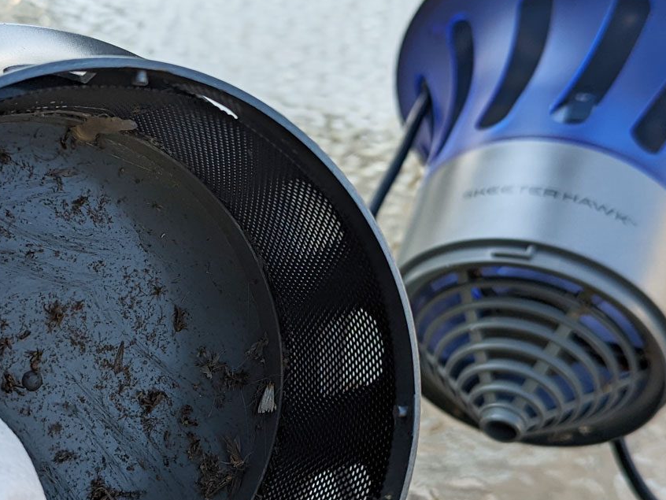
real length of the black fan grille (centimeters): 9.6
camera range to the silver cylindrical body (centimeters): 60.9
